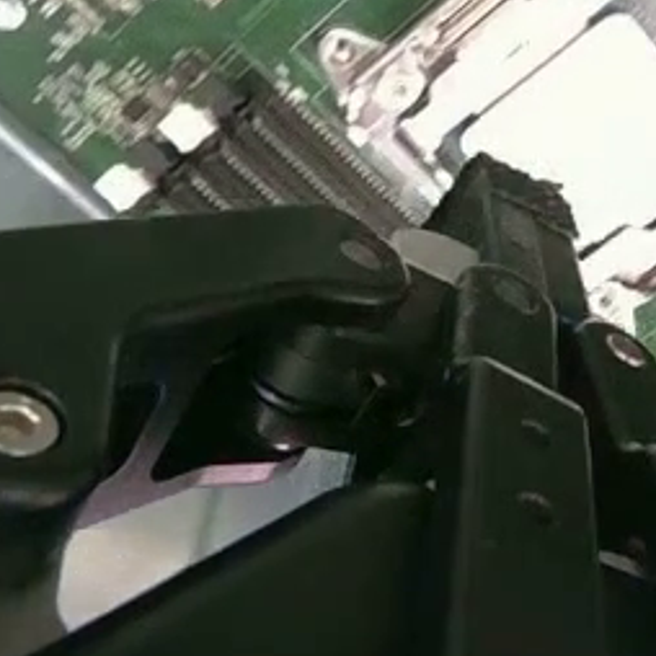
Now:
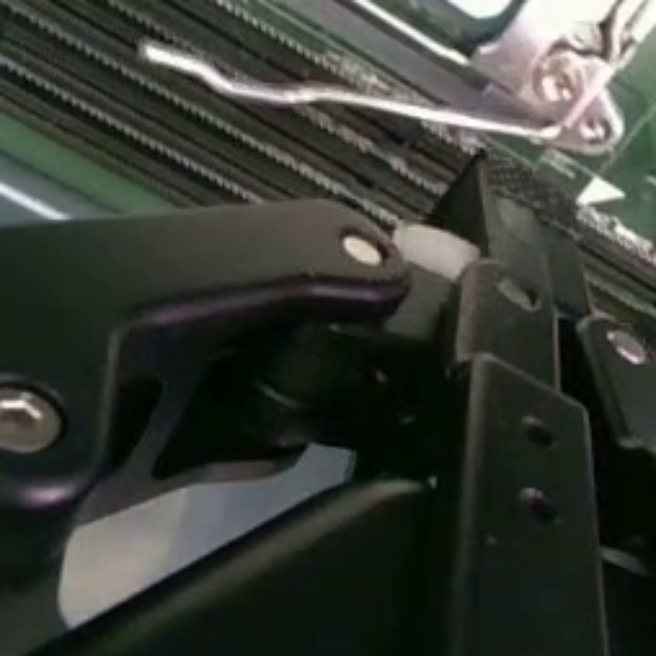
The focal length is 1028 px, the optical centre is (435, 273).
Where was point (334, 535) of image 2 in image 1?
on the gripper
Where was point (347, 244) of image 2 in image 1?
on the gripper
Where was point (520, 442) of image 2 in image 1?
on the gripper
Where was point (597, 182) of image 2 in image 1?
hidden
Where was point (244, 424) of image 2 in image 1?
on the gripper
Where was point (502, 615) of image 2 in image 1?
on the gripper
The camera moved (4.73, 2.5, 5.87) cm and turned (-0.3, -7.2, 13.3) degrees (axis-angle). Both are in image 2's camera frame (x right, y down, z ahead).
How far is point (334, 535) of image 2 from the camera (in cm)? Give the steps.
In image 1: it moves with the camera, so can't triangulate
Estimated depth ≈ 8.2 cm
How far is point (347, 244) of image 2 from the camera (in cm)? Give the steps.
In image 1: it moves with the camera, so can't triangulate
Estimated depth ≈ 11.6 cm
